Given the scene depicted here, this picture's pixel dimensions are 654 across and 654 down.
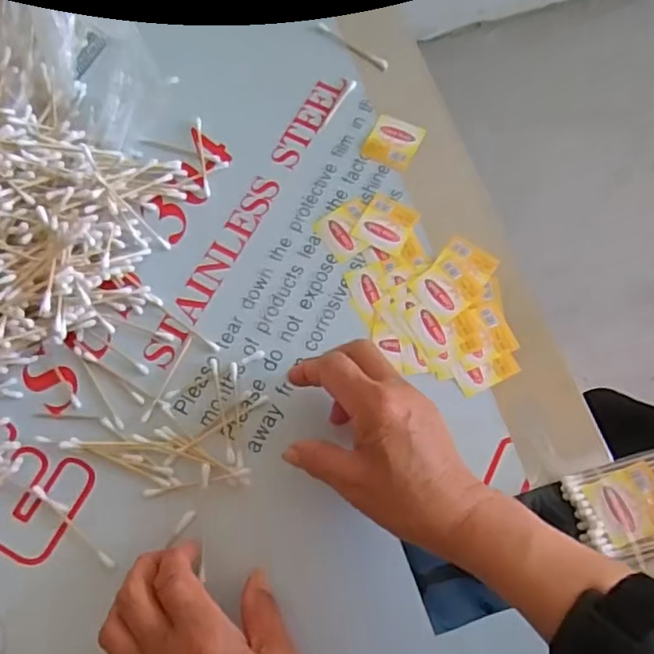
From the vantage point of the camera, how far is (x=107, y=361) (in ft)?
1.410

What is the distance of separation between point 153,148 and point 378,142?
0.177 m

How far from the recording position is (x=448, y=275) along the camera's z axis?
44.6cm

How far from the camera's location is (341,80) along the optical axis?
1.678ft

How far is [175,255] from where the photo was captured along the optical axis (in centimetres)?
45.9

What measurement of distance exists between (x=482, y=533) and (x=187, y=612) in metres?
0.155

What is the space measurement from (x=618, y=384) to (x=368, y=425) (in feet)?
2.202

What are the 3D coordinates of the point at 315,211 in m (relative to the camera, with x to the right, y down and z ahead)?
(-0.009, -0.088, 0.470)

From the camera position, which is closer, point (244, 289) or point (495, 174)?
point (244, 289)

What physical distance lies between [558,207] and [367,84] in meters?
0.541

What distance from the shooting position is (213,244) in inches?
18.21

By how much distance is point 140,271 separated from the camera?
451 mm

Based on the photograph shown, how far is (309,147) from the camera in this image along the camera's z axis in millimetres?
489

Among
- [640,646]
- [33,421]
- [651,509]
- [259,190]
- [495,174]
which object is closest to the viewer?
[640,646]

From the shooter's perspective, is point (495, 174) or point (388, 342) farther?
point (495, 174)

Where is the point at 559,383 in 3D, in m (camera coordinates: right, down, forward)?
(0.158, 0.039, 0.421)

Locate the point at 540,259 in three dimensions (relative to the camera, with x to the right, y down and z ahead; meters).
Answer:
(0.327, -0.104, 0.948)

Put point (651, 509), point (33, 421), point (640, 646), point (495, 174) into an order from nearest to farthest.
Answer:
point (640, 646)
point (651, 509)
point (33, 421)
point (495, 174)

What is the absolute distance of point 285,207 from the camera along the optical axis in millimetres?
472

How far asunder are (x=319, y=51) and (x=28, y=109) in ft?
0.774

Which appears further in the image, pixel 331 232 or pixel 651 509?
pixel 331 232

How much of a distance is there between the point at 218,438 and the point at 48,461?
11.4 centimetres

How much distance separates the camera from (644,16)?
3.641 feet
